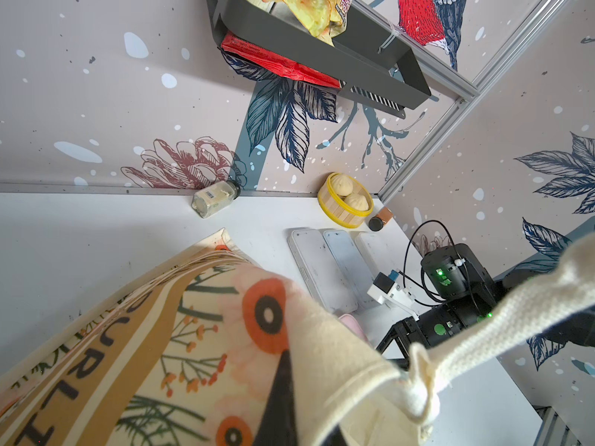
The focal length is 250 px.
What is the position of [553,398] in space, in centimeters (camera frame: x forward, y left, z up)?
(67.3, -67.5, -43.4)

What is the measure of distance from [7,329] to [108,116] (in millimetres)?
312

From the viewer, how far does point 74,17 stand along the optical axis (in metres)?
0.318

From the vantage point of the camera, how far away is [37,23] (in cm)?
30.8

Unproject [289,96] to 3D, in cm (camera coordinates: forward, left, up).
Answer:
(54.3, 1.7, 26.0)

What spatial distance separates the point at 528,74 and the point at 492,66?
8.7 centimetres

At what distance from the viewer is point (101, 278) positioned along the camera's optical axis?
0.376m

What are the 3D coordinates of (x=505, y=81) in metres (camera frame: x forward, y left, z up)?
(0.708, -0.591, 0.377)

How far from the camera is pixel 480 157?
2.513 feet

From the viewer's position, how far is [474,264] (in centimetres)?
37.0

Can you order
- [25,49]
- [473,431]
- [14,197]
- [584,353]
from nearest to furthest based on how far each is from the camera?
[25,49], [14,197], [473,431], [584,353]

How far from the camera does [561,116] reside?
2.037 feet

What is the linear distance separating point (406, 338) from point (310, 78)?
390 millimetres

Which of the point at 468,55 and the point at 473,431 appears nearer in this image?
the point at 473,431

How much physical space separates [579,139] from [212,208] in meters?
0.869

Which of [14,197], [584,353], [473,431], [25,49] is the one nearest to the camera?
[25,49]

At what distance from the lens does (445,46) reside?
24.18 inches

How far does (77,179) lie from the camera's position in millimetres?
463

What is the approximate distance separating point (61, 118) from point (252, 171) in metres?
0.365

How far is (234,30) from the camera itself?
0.265m

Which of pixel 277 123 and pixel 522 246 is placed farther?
pixel 522 246

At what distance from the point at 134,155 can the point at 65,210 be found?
14.2 cm
